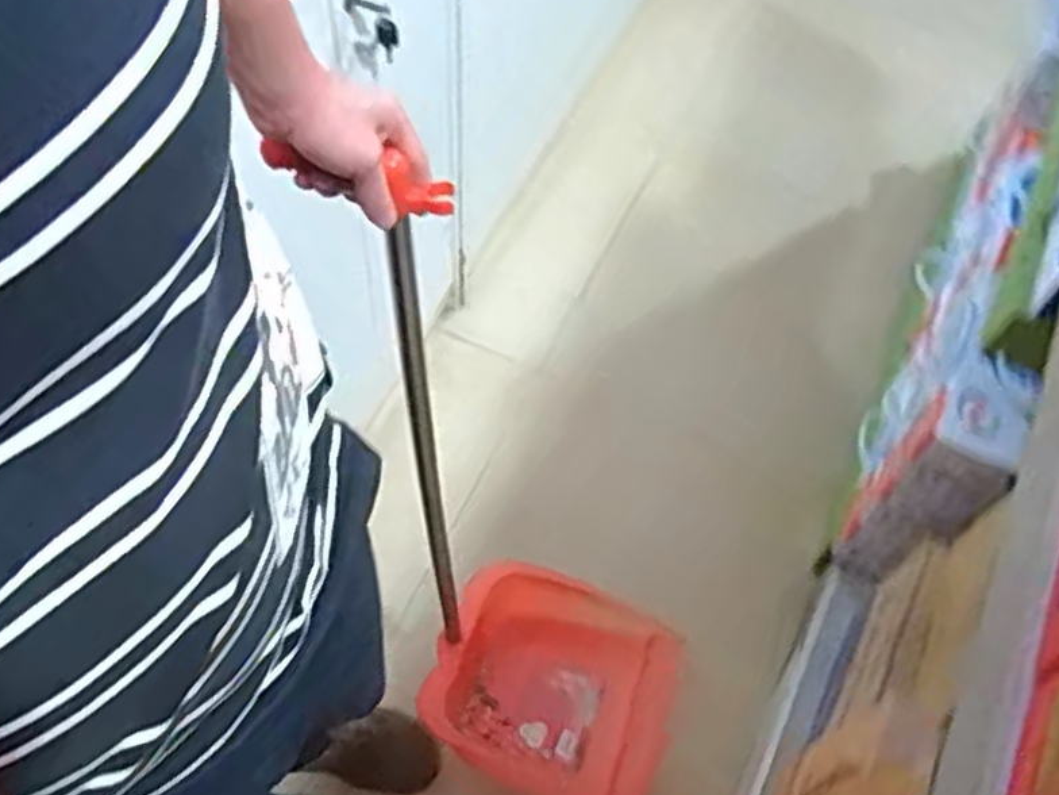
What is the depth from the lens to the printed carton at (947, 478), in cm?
119.6
